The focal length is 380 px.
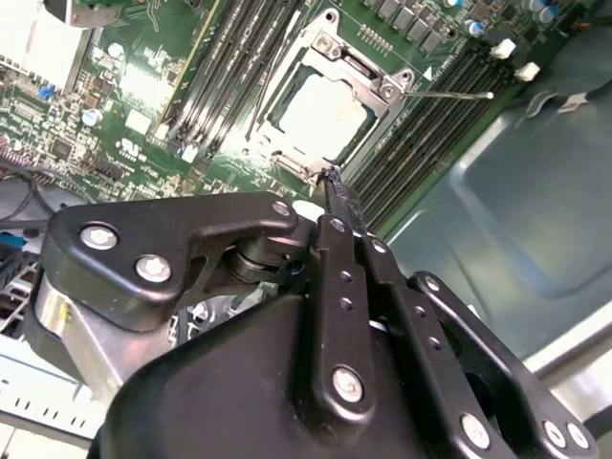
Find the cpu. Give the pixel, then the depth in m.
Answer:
[320,115], 0.231 m

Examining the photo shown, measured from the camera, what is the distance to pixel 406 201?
269mm

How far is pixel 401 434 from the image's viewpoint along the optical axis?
0.069 m

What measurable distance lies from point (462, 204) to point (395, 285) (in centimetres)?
14.8

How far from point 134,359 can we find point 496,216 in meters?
0.191

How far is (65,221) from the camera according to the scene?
7.4 cm

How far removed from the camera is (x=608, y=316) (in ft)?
0.402

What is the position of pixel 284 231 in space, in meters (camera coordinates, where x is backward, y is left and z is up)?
(-0.112, 0.006, -0.002)

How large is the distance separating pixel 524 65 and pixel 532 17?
0.089ft

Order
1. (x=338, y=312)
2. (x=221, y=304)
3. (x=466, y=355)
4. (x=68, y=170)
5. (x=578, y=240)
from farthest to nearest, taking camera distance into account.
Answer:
(x=221, y=304), (x=68, y=170), (x=578, y=240), (x=466, y=355), (x=338, y=312)

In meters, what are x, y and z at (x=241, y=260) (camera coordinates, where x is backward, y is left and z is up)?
(-0.112, 0.019, -0.010)

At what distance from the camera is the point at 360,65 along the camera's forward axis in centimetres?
22.0

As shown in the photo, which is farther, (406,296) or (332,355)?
(406,296)

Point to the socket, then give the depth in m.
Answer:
(356, 59), 0.219 m

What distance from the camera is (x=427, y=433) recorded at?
0.069 meters

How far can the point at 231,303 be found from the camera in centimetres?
34.0

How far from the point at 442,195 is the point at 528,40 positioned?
0.331 ft

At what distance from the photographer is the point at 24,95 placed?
0.760 feet

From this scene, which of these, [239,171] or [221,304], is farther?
[221,304]
